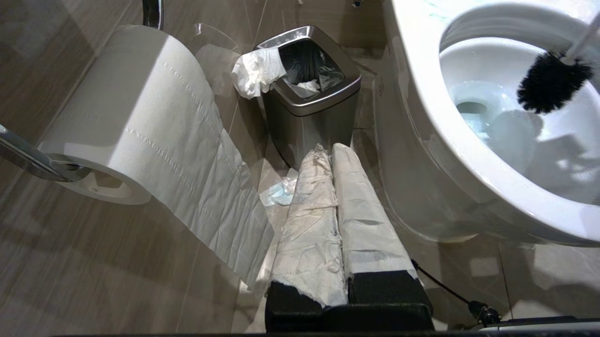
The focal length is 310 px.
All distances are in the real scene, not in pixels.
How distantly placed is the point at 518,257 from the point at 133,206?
852 millimetres

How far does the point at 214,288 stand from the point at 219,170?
0.348 meters

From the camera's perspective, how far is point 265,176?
85.7 cm

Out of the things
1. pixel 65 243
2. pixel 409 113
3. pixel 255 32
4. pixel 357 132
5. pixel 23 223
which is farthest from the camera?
pixel 357 132

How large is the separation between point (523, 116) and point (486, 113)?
2.69 inches

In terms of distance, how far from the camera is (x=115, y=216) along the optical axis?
0.294 metres

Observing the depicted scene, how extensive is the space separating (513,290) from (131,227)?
0.807 metres

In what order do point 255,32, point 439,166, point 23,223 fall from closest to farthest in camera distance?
1. point 23,223
2. point 439,166
3. point 255,32

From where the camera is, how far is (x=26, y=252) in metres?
0.213

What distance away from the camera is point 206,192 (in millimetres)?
258

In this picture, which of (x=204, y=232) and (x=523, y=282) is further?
(x=523, y=282)

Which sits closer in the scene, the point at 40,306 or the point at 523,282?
the point at 40,306

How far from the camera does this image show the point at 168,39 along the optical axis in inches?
7.98

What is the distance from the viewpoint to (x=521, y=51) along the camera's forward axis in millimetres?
553

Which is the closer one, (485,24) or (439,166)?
(439,166)

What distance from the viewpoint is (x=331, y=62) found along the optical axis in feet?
2.194

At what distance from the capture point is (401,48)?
1.595ft

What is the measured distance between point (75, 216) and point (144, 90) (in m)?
0.146

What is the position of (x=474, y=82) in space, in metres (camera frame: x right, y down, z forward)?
(0.367, -0.193, 0.612)

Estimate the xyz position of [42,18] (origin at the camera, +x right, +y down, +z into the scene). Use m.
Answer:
(-0.186, -0.115, 0.219)

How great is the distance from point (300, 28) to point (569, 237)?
0.621 m

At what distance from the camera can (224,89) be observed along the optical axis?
21.71 inches

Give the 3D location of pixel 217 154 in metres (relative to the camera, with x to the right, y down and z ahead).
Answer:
(-0.071, -0.018, 0.271)
